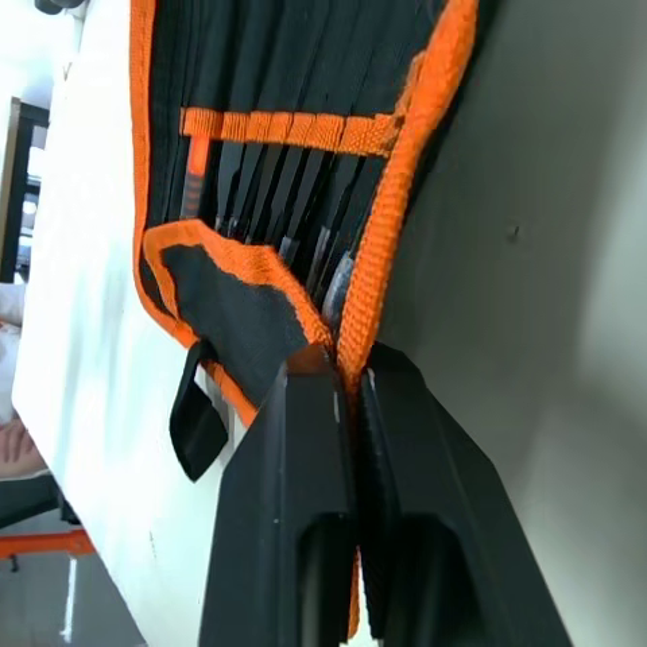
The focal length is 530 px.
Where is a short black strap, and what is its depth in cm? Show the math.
Position in the image: (197, 430)
Edge pixels: (187, 353), (204, 472)
Size in pixels = sqrt((204 - 187)**2 + (472 - 353)**2) = 120 px
Physical size ~ 4.5 cm
Distance from the camera = focal length * physical size / size in pixels = 530 * 4.5 / 120 = 19.9 cm
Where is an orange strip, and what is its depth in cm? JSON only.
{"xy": [356, 135], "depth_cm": 11.9}
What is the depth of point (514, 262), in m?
0.101
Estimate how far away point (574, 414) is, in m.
0.092
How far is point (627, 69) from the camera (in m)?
0.088
